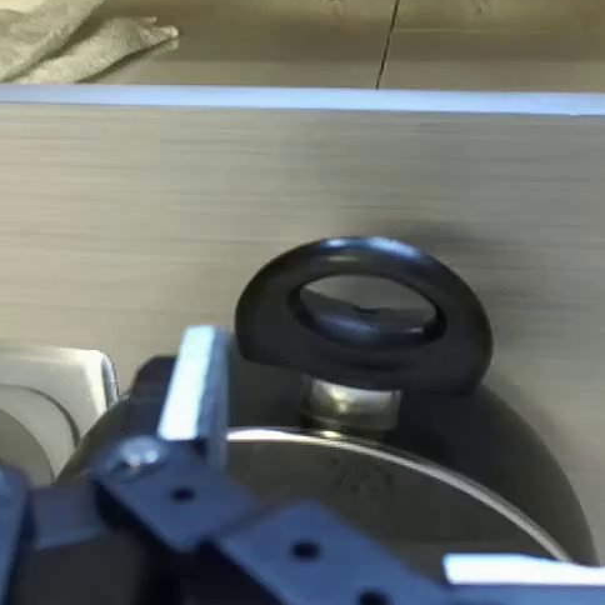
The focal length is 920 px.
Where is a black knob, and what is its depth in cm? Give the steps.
Position in the image: (364, 346)
Endpoints: (237, 302), (488, 322)
Span in pixels = sqrt((488 - 237)**2 + (322 - 302)**2) = 252 px
True span ~ 7.8 cm
Distance from the camera = focal length * true span / span in pixels = 920 * 7.8 / 252 = 28.5 cm
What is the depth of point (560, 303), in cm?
38.3
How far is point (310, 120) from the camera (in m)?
0.367
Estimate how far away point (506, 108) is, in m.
0.358
